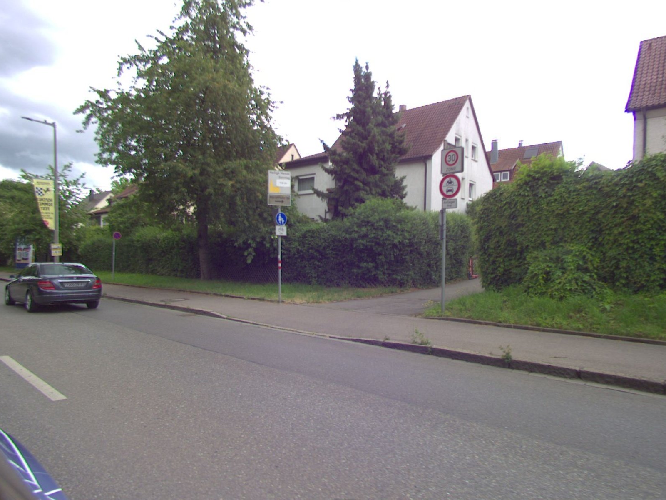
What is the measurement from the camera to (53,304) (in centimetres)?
1133

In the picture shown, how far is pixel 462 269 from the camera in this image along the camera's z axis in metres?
20.8

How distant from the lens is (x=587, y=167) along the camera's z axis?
10619 mm

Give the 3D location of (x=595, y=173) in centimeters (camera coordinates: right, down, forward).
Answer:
(649, -184, 1003)

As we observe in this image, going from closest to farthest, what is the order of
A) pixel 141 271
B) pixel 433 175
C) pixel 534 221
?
pixel 534 221 → pixel 433 175 → pixel 141 271

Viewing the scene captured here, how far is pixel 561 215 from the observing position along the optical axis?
410 inches

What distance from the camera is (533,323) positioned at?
8.40 metres

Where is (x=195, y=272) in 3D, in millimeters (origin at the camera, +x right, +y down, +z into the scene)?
(-7892, 1243, 24249)

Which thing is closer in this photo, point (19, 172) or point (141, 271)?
point (141, 271)

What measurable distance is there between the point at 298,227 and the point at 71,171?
100ft

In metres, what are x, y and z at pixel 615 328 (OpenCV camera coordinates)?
(5.20, 1.40, 7.45)

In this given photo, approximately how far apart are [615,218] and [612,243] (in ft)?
1.81

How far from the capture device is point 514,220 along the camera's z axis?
37.7 ft

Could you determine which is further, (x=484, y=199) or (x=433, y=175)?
(x=433, y=175)

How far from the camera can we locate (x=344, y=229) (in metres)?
16.4

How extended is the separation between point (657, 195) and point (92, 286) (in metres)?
14.0

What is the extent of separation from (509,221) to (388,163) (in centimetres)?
881

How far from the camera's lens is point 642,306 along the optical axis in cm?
788

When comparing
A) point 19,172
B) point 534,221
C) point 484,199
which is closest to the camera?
point 534,221

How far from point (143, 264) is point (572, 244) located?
27282 mm

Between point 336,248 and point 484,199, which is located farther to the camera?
point 336,248

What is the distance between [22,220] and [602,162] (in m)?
41.9

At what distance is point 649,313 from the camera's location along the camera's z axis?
7754 mm
